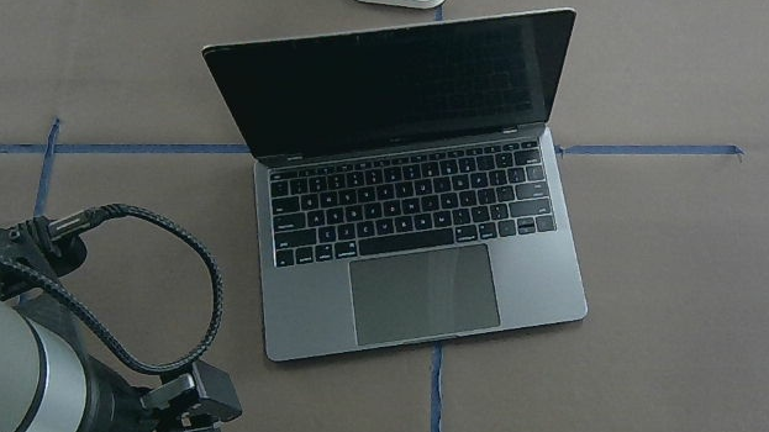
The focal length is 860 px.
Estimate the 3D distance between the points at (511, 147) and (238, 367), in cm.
34.9
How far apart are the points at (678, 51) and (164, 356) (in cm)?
61.9
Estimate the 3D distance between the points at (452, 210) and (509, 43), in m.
0.205
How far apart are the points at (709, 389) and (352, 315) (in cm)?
34.5
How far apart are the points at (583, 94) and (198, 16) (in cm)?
43.1
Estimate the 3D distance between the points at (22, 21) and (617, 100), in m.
0.654
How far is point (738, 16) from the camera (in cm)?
96.2
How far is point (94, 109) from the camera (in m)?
0.908
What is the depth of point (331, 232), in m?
0.855
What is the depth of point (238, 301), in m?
0.835
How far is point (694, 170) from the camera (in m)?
0.893
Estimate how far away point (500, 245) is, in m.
0.852
